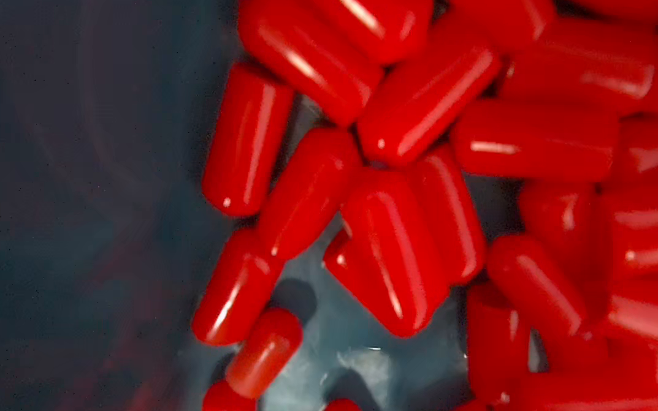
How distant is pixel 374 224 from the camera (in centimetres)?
6.4

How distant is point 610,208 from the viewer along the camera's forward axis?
6.1cm

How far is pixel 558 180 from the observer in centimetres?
6.4

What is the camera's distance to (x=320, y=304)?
86 millimetres

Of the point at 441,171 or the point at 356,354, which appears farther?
the point at 356,354

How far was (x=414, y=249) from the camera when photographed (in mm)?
65

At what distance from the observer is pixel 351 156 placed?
67 millimetres

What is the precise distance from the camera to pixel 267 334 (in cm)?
8.1

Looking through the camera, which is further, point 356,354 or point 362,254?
point 356,354

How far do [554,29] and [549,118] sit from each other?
0.037 feet

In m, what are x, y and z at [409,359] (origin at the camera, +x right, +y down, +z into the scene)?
(0.018, 0.032, 0.088)

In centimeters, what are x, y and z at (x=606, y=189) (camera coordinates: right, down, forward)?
(4.4, -0.2, 6.3)

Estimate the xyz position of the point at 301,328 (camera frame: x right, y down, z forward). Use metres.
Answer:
(-0.005, 0.024, 0.085)

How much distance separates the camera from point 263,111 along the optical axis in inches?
2.62

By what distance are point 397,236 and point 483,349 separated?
1.21 inches

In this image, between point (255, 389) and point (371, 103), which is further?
point (255, 389)

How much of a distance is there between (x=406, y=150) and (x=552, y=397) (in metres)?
0.050

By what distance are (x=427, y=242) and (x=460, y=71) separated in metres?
0.024

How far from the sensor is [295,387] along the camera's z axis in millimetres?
94
